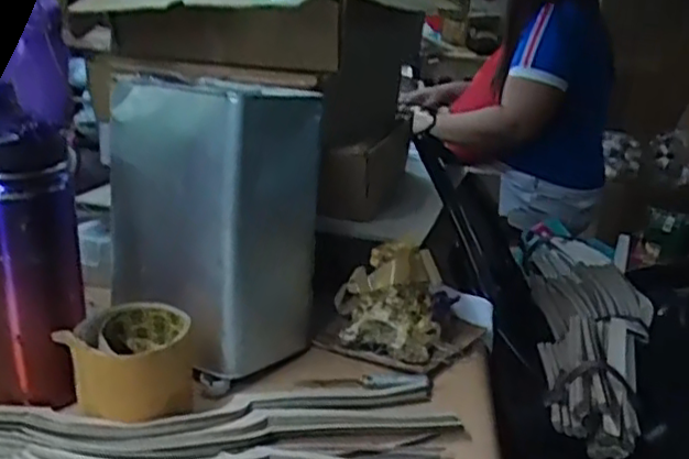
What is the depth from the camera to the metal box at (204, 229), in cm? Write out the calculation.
Edges: (223, 83), (223, 376)
Actual size parallel to the image plane ≈ 25.4 cm
Size in the image = 376 − 83 = 293 px
Focal length ≈ 710 px
Depth = focal length × actual size / size in the image = 710 × 25.4 / 293 = 61.5 cm
